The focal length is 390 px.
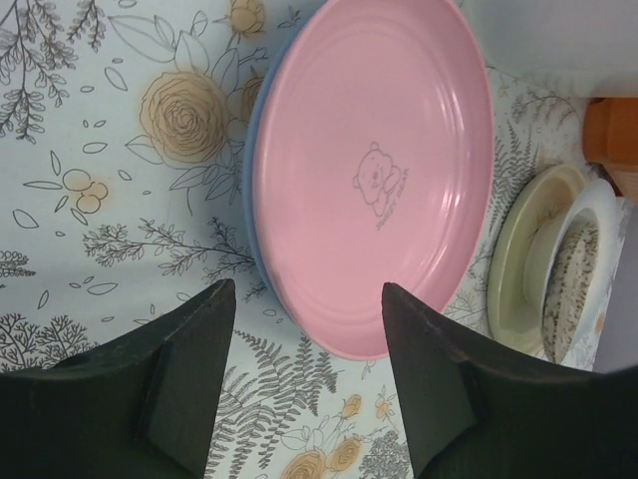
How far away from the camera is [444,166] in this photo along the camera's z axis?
0.870ft

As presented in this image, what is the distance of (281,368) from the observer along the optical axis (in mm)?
232

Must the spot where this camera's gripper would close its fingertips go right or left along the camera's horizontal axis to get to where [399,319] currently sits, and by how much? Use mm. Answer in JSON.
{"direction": "right", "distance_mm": 29}

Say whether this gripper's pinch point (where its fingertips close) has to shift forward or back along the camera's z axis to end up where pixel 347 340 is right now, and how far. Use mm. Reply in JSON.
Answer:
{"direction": "forward", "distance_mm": 63}

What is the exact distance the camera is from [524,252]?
0.385 meters

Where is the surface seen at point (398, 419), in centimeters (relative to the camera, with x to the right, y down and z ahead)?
(7.2, 14.6, 32.3)

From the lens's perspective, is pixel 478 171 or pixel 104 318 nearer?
pixel 104 318

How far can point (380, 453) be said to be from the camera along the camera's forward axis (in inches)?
12.45

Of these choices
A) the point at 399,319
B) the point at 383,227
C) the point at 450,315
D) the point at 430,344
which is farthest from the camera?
the point at 450,315

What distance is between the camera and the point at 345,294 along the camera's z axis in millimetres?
227

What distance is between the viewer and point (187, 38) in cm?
16.3

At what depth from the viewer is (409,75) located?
0.226 meters

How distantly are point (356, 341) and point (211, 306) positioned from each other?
11.9cm

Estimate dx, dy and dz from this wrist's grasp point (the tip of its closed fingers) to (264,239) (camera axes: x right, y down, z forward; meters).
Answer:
(-0.017, -0.020, 0.005)

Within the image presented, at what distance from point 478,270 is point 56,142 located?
1.084 ft

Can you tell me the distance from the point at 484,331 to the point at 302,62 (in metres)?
0.325

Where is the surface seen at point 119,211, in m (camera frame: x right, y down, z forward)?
(-0.079, -0.013, 0.161)

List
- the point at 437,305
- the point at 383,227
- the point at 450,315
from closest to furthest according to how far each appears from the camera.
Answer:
the point at 383,227, the point at 437,305, the point at 450,315

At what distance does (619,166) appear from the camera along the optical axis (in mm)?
435

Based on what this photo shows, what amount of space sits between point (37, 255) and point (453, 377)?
0.151 metres

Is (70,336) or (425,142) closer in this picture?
(70,336)

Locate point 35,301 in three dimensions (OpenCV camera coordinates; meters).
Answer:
(-0.106, 0.023, 0.149)

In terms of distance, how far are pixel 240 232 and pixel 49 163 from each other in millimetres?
86

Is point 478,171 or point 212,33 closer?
point 212,33

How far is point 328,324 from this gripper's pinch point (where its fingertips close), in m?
0.069

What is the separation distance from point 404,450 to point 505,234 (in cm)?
21.3

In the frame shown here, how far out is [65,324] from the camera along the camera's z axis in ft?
0.515
